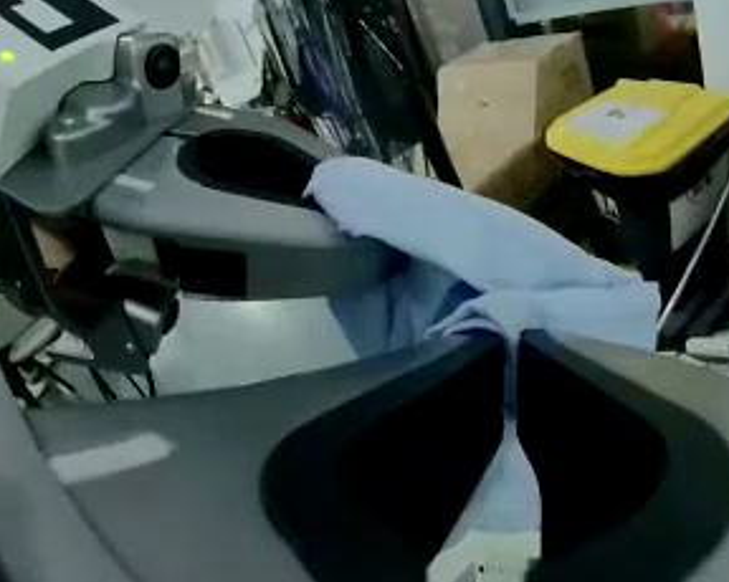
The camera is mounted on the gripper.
Is the spot at pixel (386, 297) in excess of 30 cm from the lens? Write 1 for yes and 0 for no.
Answer: 0
farther from camera: the spot at pixel (545, 165) or the spot at pixel (287, 256)?
Answer: The spot at pixel (545, 165)
Is the spot at pixel (725, 145) out past 100 cm from the camera? Write 1 for yes and 0 for no.
Answer: 0
Which is the far one, the spot at pixel (727, 287) or the spot at pixel (226, 54)?
Answer: The spot at pixel (226, 54)
